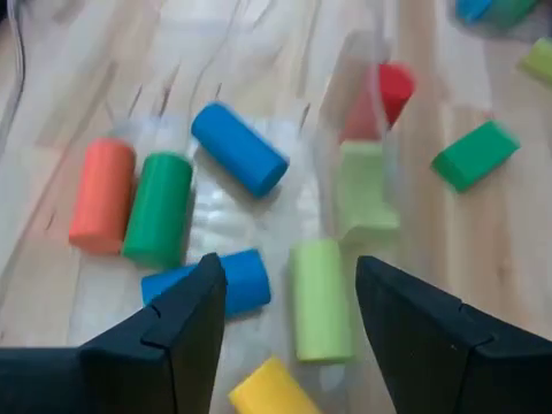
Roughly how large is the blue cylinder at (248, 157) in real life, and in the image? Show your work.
Real span ≈ 6.6 cm
Edge pixels: (200, 112), (276, 183)
Span in the image = √((276 − 200)² + (183 − 112)²) = 104 px
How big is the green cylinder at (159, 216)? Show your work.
Real span ≈ 6.6 cm
Edge pixels: (149, 266), (174, 154)
Span in the image = √((174 − 149)² + (266 − 154)²) = 115 px
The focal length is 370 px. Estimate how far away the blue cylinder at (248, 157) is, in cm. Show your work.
Distance from the camera = focal length × real span / span in the image = 370 × 6.6 / 104 = 23.5 cm
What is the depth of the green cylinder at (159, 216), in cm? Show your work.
Distance from the camera = focal length × real span / span in the image = 370 × 6.6 / 115 = 21.2 cm
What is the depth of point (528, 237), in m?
0.25
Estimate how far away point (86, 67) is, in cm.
28.4
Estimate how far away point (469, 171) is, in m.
0.25
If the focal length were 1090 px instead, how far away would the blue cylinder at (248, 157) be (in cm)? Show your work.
Distance from the camera = focal length × real span / span in the image = 1090 × 6.6 / 104 = 69.2 cm
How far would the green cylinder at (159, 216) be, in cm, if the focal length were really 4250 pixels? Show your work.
Distance from the camera = focal length × real span / span in the image = 4250 × 6.6 / 115 = 243.9 cm
